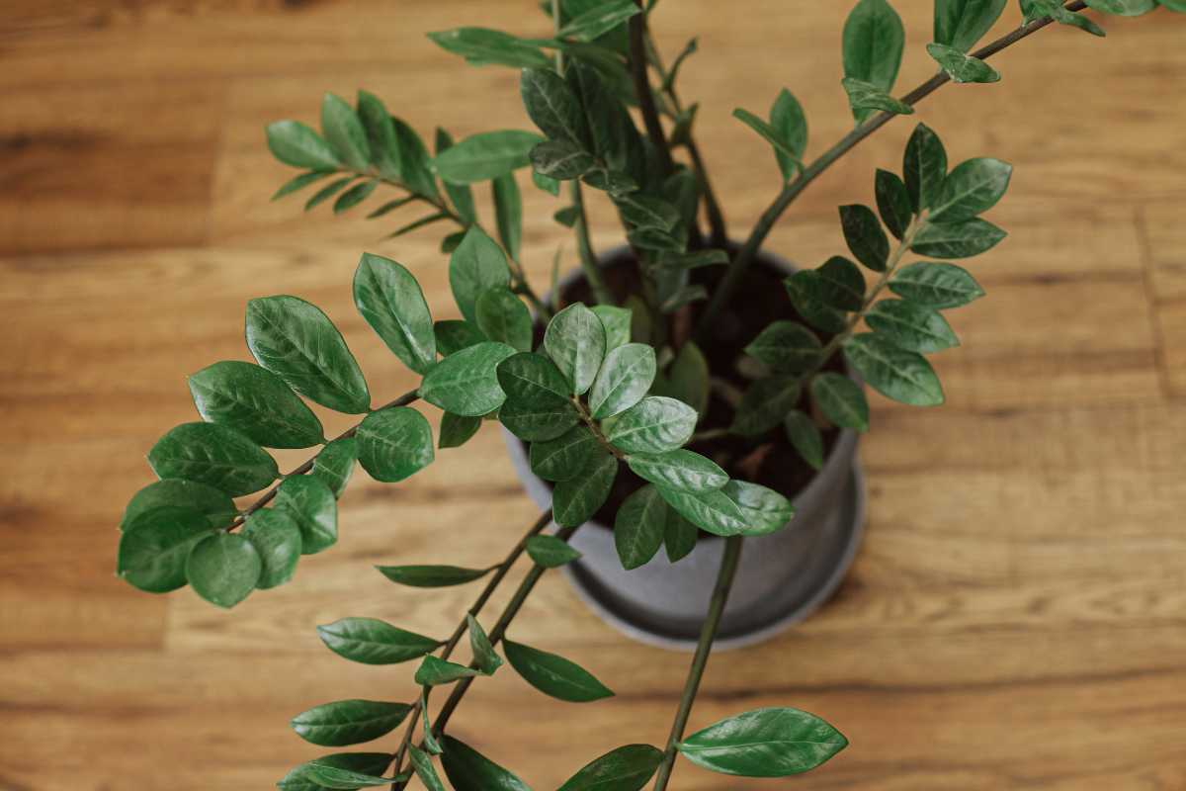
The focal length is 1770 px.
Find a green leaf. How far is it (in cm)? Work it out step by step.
Pixel: (764, 744)
Endpoints: (680, 748), (846, 739)
Size in the image = √((846 − 680)² + (748 − 739)²) = 166 px
Real size ≈ 7.0 cm
Depth = focal length × real size ÷ size in the image = 1770 × 7.0 ÷ 166 = 74.6 cm
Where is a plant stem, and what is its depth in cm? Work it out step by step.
Pixel: (309, 463)
Endpoints: (229, 527), (416, 390)
Size in the image = √((416 − 229)² + (527 − 390)²) = 232 px
Real size ≈ 9.6 cm
Depth = focal length × real size ÷ size in the image = 1770 × 9.6 ÷ 232 = 73.2 cm
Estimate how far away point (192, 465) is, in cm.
69.5
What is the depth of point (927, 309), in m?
0.859
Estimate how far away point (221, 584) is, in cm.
65.5
